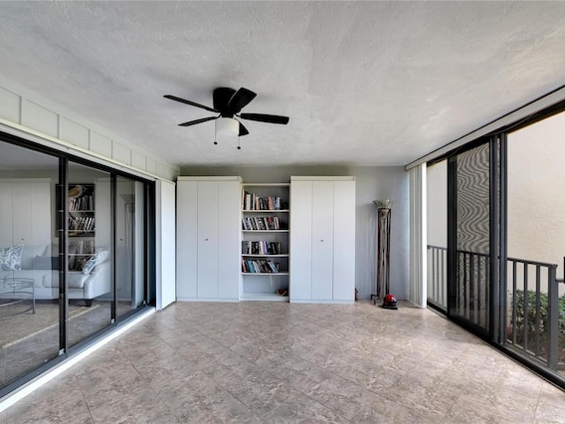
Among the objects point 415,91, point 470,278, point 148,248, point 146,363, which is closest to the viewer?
point 415,91

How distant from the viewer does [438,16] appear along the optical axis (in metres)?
1.35

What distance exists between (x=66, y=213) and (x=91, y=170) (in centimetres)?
61

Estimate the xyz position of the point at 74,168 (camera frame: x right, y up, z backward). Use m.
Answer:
(-2.13, 0.44, -2.71)

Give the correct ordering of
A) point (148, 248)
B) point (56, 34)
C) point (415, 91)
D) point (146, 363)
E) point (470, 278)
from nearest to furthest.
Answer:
point (56, 34), point (415, 91), point (146, 363), point (470, 278), point (148, 248)

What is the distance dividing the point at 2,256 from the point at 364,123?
11.2 feet

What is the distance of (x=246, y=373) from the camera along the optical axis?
243cm

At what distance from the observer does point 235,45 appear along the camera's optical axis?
1570 mm

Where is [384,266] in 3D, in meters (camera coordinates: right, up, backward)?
(1.85, -0.99, -4.83)

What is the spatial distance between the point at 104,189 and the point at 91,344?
173 centimetres

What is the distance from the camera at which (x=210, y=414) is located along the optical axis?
192 cm

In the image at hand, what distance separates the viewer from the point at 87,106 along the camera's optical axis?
2379 millimetres

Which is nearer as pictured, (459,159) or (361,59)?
(361,59)

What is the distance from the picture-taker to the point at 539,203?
8.92 feet

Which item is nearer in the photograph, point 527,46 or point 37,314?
point 527,46

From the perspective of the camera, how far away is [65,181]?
2572mm

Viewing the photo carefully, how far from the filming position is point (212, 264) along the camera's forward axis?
4648 millimetres

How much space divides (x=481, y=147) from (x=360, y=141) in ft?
4.50

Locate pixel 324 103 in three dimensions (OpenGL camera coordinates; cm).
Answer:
(37, 96, -233)

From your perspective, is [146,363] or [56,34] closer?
[56,34]

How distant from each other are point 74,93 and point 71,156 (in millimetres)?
755

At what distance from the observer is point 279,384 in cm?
227

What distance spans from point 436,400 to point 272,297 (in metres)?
3.05
